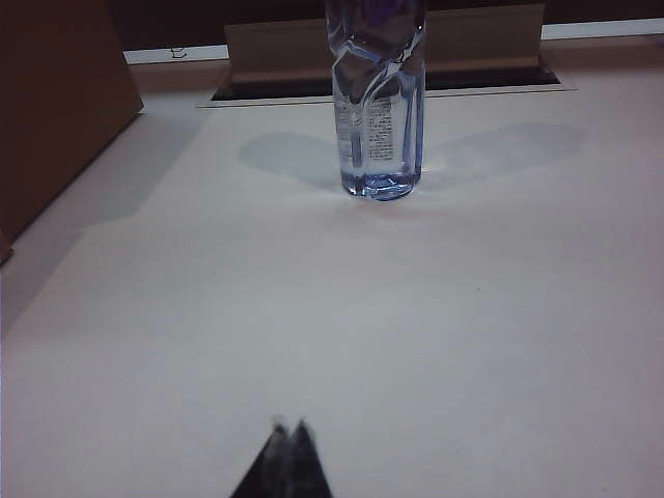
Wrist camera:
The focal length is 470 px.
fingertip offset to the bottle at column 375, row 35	Right: 1 in, up: 2 in, forward: 9 in
